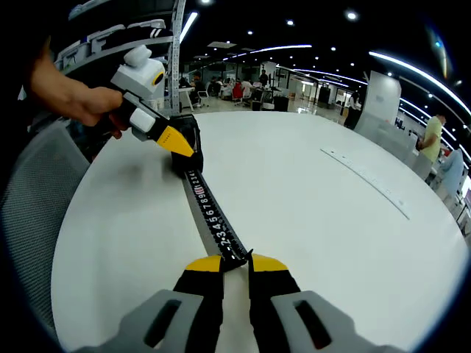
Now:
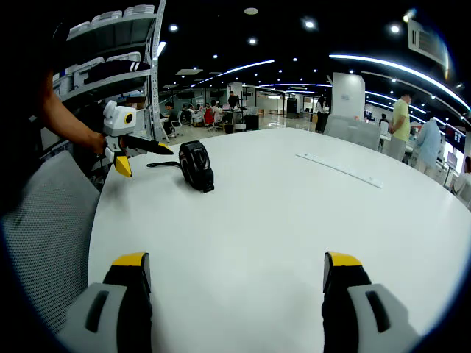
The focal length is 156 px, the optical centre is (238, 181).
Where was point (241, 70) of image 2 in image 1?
[276, 51]
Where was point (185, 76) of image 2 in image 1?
[217, 49]
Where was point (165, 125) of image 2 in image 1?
[191, 94]
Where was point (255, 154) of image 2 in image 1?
[270, 139]
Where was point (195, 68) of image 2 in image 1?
[228, 42]
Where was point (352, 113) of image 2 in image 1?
[383, 116]
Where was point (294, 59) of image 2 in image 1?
[332, 49]
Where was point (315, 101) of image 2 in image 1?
[348, 95]
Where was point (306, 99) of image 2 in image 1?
[339, 92]
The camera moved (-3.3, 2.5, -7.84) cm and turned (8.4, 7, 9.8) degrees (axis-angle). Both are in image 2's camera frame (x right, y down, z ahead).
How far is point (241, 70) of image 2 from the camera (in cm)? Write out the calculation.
Same point in image 1: (276, 51)
Lens distortion: too large to triangulate
Depth ≈ 477.7 cm
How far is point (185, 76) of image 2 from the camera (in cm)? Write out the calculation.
Same point in image 1: (217, 49)
Lens distortion: too large to triangulate
Depth ≈ 470.8 cm
